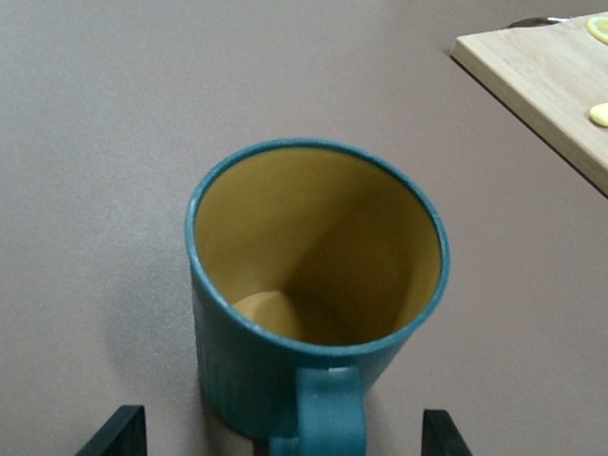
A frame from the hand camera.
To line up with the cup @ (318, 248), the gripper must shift right.
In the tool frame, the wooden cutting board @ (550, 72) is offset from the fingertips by 207mm right, 192mm up and 260mm forward.
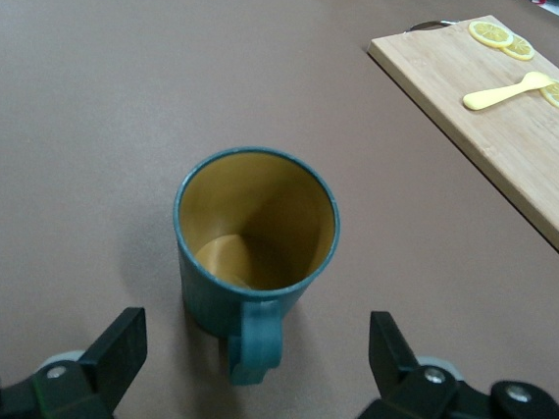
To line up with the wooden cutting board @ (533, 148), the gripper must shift right.
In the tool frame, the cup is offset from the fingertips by 8mm left, 29mm up and 104mm forward.
